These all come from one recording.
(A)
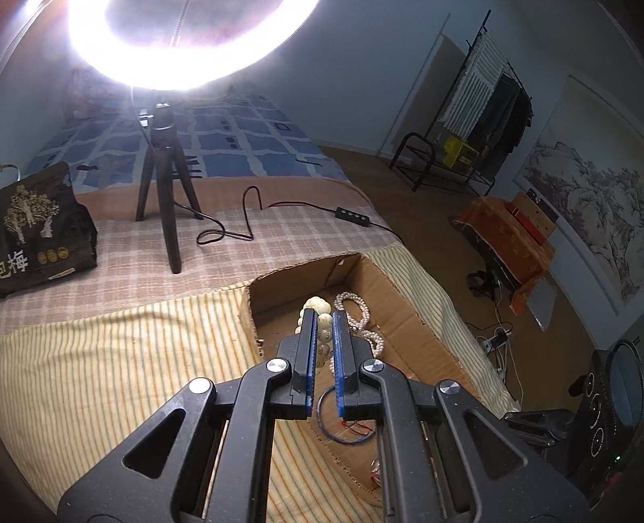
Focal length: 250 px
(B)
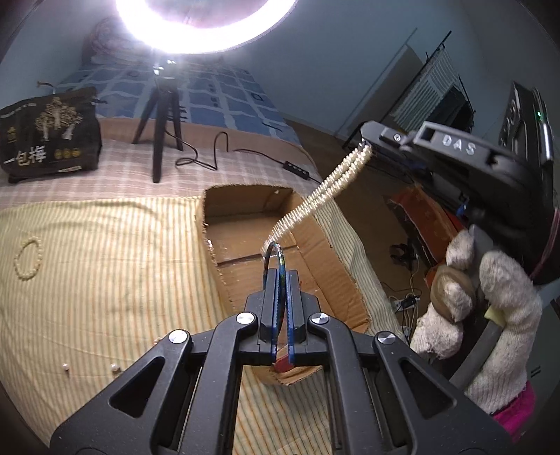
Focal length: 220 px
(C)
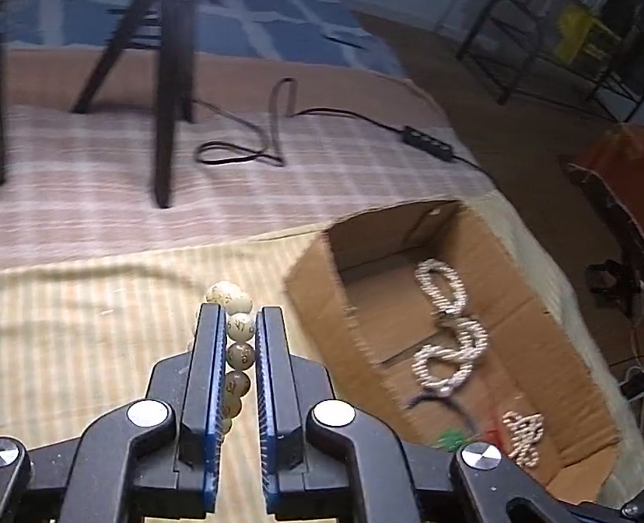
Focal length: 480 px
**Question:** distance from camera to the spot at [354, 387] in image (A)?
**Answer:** ~71 mm

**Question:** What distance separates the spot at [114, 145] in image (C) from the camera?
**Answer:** ~357 mm

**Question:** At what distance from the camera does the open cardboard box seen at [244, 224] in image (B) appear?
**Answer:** ~347 mm

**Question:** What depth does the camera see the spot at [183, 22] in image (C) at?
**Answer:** ~283 mm

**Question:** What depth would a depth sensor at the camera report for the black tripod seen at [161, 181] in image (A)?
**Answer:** ~230 mm

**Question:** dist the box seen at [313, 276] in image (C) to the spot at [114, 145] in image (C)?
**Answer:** ~200 mm

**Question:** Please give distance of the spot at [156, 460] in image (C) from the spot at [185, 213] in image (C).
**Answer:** ~296 mm

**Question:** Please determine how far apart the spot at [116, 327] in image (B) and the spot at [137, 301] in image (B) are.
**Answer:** ~44 mm

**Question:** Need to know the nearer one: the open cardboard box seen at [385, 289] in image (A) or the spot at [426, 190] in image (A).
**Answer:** the open cardboard box seen at [385, 289] in image (A)

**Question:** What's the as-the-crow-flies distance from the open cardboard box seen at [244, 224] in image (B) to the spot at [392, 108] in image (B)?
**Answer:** ~1839 mm

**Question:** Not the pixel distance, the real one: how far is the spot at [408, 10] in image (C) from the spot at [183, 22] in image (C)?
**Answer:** ~1955 mm

